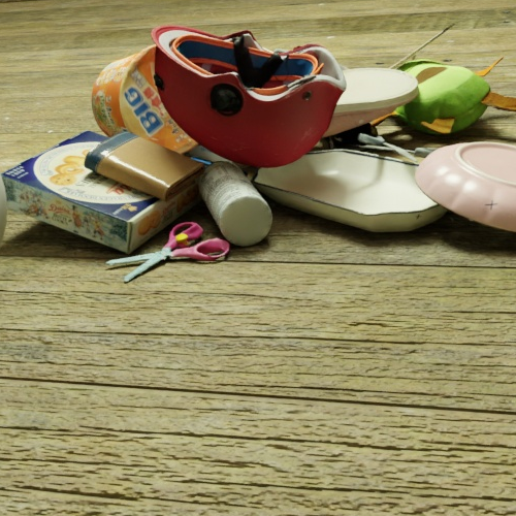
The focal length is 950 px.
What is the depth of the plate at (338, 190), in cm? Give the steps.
Edge pixels: (259, 169), (442, 215)
Actual span parallel to the image plane ≈ 21.9 cm
Span in the image = √((442 - 259)² + (215 - 169)²) = 189 px
Distance = focal length × actual span / span in the image = 950 × 21.9 / 189 = 110.1 cm
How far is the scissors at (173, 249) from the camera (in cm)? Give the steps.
Edge pixels: (108, 267), (226, 240)
Actual span parallel to the image plane ≈ 12.8 cm
Span in the image = √((226 - 108)² + (267 - 240)²) = 121 px
Distance = focal length × actual span / span in the image = 950 × 12.8 / 121 = 100.5 cm
